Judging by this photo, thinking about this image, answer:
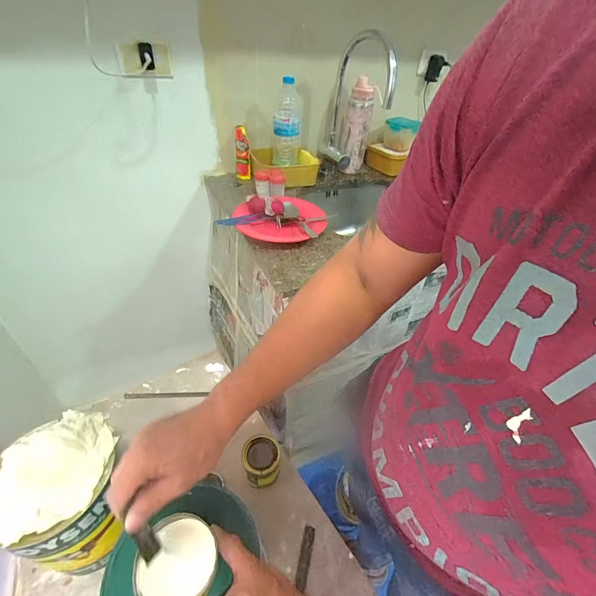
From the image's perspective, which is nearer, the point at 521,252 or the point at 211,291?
the point at 521,252

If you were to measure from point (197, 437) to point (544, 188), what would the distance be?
357mm

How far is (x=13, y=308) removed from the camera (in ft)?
3.17

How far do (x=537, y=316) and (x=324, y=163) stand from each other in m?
0.98

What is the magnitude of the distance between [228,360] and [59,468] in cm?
84.2

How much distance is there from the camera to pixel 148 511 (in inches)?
13.03

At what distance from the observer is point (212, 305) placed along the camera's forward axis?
126.3 cm

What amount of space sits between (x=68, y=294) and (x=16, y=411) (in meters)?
0.39

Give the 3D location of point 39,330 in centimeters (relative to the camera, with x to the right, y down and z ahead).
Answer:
(-84.6, 10.5, 103.2)

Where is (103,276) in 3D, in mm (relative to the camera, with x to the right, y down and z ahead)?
(-680, -75, 1100)

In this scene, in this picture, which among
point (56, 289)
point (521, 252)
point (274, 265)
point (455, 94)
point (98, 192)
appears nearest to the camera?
point (521, 252)

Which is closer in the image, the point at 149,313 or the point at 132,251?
the point at 132,251

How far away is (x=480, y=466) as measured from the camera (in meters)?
0.23

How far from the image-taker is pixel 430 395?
27.2 cm

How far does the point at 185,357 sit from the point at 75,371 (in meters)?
0.39

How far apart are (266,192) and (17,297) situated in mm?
829

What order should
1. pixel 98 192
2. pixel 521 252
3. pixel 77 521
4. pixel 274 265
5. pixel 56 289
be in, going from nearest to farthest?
pixel 521 252
pixel 77 521
pixel 274 265
pixel 98 192
pixel 56 289

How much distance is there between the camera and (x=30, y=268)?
3.140 ft

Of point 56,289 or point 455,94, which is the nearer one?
point 455,94

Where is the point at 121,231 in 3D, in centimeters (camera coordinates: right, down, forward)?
(-59.1, -22.4, 105.6)

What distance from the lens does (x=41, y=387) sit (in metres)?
1.05

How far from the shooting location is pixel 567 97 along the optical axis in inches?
6.12

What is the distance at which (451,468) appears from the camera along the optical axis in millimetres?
247
